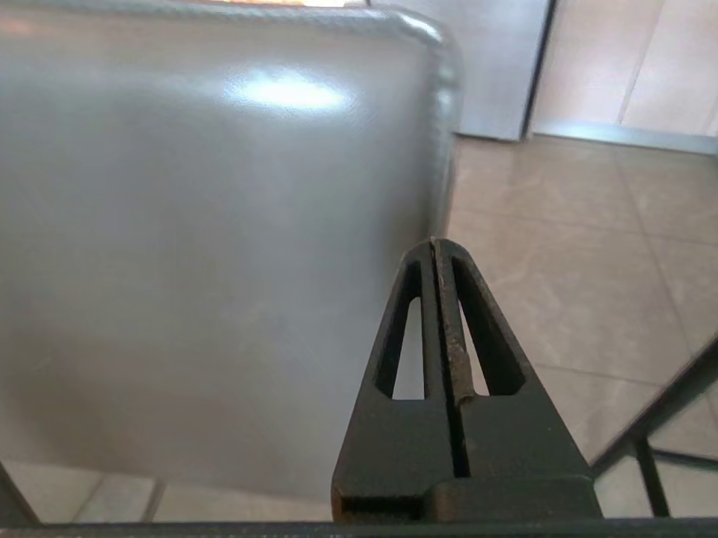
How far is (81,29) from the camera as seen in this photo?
0.533 feet

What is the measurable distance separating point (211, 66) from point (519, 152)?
77.74 inches

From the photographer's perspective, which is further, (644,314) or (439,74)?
(644,314)

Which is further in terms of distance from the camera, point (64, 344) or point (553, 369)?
point (553, 369)

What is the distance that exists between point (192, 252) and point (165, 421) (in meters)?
0.123

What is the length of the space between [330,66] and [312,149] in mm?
28

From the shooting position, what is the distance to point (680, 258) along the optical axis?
1.403 m

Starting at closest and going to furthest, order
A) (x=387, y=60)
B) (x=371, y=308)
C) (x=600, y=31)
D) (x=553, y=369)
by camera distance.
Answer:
(x=387, y=60), (x=371, y=308), (x=553, y=369), (x=600, y=31)

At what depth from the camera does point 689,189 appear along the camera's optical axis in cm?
170.3

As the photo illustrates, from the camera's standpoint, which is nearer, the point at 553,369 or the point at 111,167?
the point at 111,167

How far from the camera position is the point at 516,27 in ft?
5.426

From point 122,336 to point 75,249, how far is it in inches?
2.10

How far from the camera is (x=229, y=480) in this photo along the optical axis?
30.1 cm

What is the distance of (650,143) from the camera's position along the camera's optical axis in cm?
191.6

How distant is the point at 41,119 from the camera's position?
170 millimetres

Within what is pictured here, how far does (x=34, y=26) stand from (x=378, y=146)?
11.9 centimetres

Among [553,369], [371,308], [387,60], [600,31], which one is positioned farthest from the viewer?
[600,31]

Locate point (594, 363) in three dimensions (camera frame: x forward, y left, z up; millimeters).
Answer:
(1084, -552, -222)

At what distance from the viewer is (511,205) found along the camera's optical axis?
162.6 cm

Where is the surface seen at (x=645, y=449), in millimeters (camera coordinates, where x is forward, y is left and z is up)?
(700, -440, -277)

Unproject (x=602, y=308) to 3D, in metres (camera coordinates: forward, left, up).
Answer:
(1.232, -0.649, -0.107)

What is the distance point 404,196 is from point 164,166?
8.6 cm

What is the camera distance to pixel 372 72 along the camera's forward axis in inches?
6.06
